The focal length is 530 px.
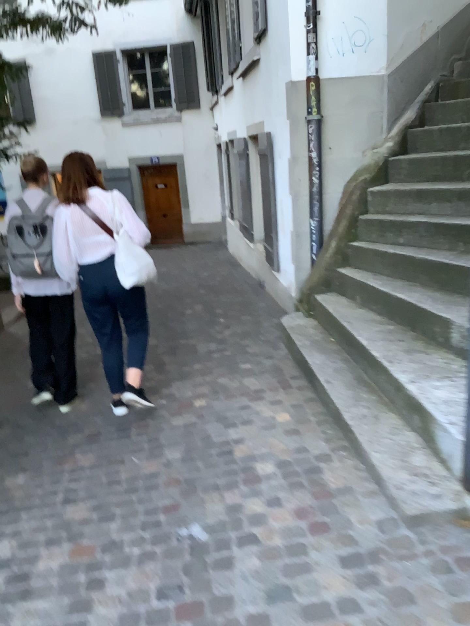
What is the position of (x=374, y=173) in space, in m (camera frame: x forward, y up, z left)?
(4.39, 1.11, -1.18)

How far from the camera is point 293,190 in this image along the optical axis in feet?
15.5

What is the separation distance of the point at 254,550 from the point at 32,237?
2.33m

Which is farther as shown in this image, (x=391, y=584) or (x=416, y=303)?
(x=416, y=303)

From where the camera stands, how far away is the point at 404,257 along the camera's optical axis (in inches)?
149

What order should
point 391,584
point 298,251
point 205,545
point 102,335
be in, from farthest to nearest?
point 298,251 > point 102,335 > point 205,545 > point 391,584

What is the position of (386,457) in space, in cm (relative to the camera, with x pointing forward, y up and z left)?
(239, -69, -70)

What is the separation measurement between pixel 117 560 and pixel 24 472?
42.5 inches

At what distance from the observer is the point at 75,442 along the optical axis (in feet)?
10.5

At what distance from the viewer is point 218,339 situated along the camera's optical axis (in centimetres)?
493

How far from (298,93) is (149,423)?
9.89ft

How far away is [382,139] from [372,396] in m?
2.56

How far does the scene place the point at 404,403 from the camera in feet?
8.79

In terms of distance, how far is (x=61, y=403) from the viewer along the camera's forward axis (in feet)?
12.3

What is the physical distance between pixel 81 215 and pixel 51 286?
0.57m

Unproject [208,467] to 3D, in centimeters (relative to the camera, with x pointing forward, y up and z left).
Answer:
(273, -84, 13)

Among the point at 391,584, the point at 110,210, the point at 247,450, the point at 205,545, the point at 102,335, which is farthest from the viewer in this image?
the point at 102,335

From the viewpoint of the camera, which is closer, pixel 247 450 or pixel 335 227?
pixel 247 450

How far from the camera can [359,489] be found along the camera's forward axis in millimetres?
2375

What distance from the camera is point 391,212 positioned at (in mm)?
4156

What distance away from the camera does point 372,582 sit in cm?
183

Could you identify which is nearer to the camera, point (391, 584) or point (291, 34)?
point (391, 584)

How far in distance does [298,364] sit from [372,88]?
8.03ft
